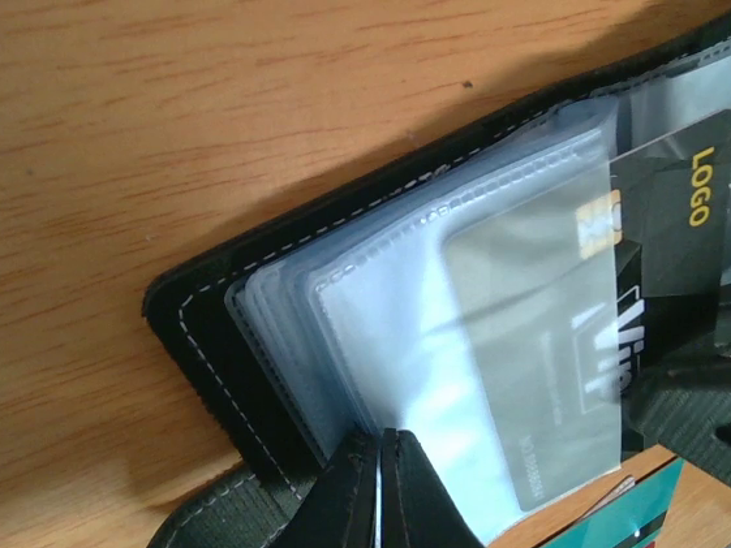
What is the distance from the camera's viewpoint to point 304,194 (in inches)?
2.97

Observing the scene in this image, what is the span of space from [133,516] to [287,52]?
0.08 meters

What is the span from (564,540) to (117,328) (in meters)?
0.17

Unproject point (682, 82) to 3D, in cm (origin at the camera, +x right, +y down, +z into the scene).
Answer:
(5.5, -3.3, 8.6)

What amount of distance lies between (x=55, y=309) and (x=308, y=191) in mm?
37

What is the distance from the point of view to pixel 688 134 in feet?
0.27

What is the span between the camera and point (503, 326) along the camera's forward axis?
0.09 metres

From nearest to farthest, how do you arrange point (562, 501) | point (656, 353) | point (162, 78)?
point (162, 78)
point (656, 353)
point (562, 501)

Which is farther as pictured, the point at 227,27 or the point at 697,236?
the point at 697,236

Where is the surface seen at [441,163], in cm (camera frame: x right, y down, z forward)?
(1.2, -1.7, 8.0)

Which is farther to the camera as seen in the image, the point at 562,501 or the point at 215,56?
the point at 562,501

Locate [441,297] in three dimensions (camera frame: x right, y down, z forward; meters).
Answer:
(0.012, 0.004, 0.082)

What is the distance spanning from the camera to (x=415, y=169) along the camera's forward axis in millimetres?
79

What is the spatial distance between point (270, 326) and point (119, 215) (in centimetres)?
2.5

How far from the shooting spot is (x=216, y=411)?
0.268ft

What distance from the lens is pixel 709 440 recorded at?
10.3 cm

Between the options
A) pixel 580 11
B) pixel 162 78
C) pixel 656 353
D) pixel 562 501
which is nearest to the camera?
pixel 162 78

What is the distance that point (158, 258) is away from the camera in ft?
0.23

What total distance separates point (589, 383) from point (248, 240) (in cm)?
7.6

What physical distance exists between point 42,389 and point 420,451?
0.06 m

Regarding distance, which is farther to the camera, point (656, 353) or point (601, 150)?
point (656, 353)

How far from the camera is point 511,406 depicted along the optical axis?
0.331 ft

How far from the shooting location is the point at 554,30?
0.270 feet
